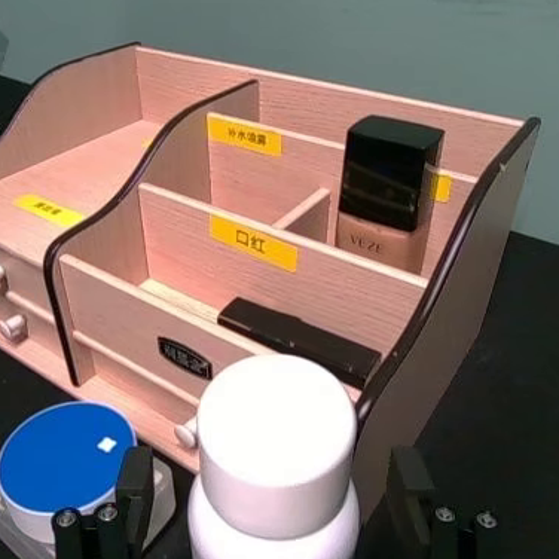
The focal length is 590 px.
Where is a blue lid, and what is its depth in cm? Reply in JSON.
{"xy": [61, 460], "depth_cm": 22.6}
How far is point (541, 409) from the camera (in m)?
0.311
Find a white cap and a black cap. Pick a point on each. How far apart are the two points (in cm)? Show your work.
White cap: at (275, 415), depth ≈ 14.3 cm
Black cap: at (388, 152), depth ≈ 24.6 cm
Difference in the image plane ≈ 10.2 cm
Depth difference = 24.6 - 14.3 = 10.3 cm
Straight-line distance = √(difference in the image plane² + depth difference²) = √(10.2² + 10.3²) = 14.5 cm
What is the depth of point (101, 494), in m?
0.213
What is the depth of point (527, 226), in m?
0.472
